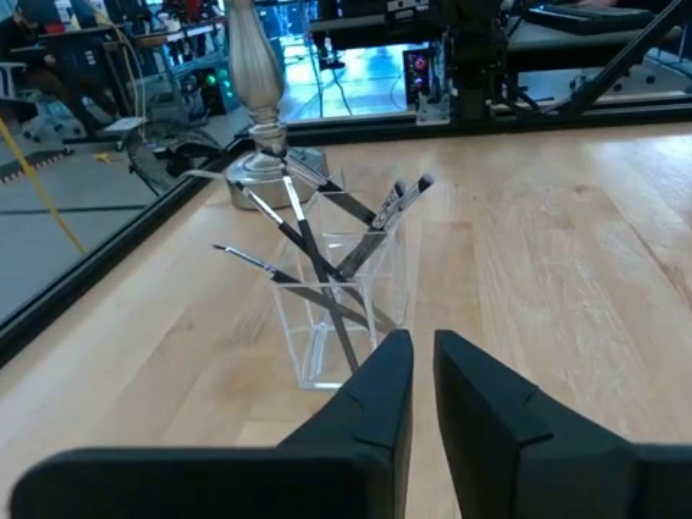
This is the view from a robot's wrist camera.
1. Measure the straight-line distance from the dark brushes at column 319, row 265 to pixel column 29, row 91.
They're about 5.37m apart.
2. Measure the straight-line distance from pixel column 548, row 271 to pixel column 162, row 113.
They're about 4.56m apart.
3. Measure the straight-line distance from pixel column 56, row 149 to pixel column 251, row 332.
They're about 4.90m apart.
4. Measure the straight-line distance from pixel column 251, row 276 to pixel column 189, row 110.
They're about 4.70m apart.
5. Give me the range from the camera to pixel column 189, row 110.
The depth is 4.65m.
6. Estimate the camera's range to pixel column 251, row 332.
Approximately 0.35m.
7. Pixel column 251, row 276 vs the dark brushes at column 319, row 265: is the first one farther from the camera? Write 1 for yes and 0 for no.
1
